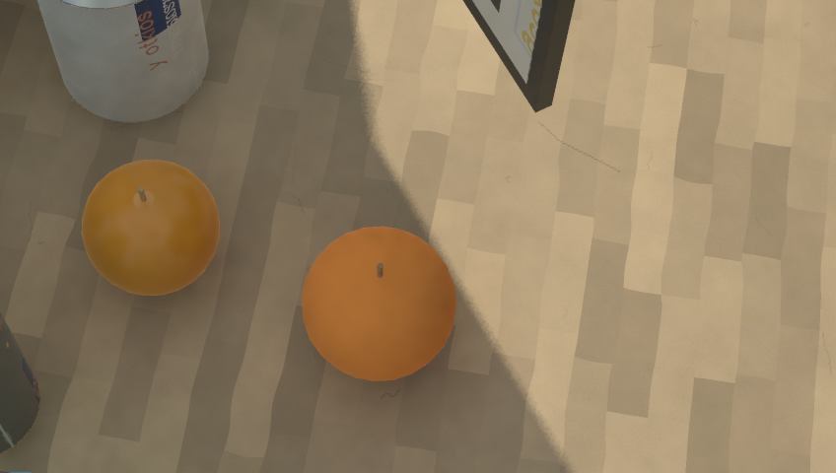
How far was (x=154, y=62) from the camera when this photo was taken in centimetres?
73.5

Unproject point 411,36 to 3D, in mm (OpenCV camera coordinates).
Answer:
(-3, -102, 809)

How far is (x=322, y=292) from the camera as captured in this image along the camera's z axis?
0.688 meters

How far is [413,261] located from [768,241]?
0.189m

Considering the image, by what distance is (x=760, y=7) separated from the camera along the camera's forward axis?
824 mm

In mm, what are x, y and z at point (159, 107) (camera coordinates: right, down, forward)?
(-126, -63, 771)

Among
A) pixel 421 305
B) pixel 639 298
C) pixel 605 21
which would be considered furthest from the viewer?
pixel 605 21

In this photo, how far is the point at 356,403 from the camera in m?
0.725

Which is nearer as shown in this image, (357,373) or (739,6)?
(357,373)

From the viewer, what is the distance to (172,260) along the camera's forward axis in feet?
2.307

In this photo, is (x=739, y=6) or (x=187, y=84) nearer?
(x=187, y=84)

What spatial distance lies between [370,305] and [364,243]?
0.100ft

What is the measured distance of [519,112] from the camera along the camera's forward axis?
793mm

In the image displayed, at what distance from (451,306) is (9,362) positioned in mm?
190

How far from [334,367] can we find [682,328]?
0.165 meters

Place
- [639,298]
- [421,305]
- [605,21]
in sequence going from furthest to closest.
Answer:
[605,21] > [639,298] > [421,305]

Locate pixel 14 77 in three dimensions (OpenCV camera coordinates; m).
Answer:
(-0.202, -0.080, 0.791)

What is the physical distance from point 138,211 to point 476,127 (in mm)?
182

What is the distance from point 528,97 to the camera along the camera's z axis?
66.1 centimetres

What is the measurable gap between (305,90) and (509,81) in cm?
10.3

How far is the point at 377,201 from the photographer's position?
0.769 metres

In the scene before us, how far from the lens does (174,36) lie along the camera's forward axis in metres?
0.730
